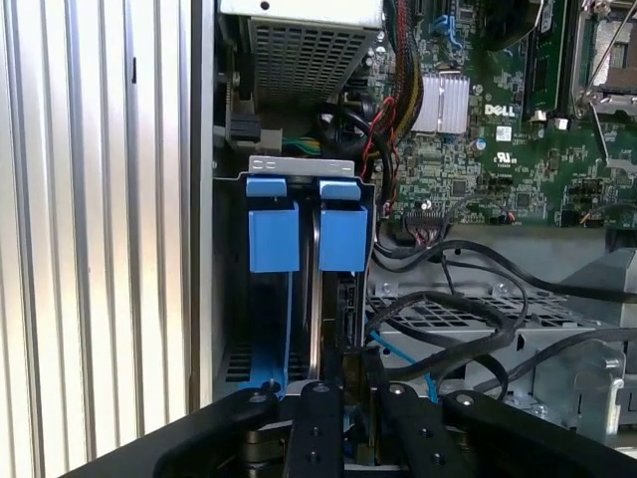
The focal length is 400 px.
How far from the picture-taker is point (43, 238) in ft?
0.942

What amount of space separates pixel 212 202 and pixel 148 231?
0.177 meters

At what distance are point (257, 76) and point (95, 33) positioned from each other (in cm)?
15.7

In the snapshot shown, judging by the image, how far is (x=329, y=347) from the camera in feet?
0.575

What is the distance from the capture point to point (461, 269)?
33.9cm

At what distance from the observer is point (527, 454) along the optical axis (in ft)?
0.283

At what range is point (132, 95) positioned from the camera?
0.290m

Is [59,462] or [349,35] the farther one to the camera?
[59,462]

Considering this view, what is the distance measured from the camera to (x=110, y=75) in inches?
11.25

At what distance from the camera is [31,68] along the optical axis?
10.85 inches

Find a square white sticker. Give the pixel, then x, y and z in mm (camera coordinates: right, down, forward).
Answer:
[505,132], at (152, -90, 318)

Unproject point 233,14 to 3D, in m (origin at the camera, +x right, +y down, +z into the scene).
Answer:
(-0.031, -0.085, 0.144)

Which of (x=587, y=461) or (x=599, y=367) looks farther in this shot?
(x=599, y=367)

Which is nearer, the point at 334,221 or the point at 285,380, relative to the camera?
the point at 334,221

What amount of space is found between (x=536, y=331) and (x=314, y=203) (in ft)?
0.588

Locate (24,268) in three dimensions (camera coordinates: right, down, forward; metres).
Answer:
(-0.216, 0.018, 0.286)

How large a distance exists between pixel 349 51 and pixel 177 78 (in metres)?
0.174

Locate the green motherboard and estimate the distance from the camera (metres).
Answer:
(518, 183), 0.326 metres

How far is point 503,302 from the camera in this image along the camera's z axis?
320 mm
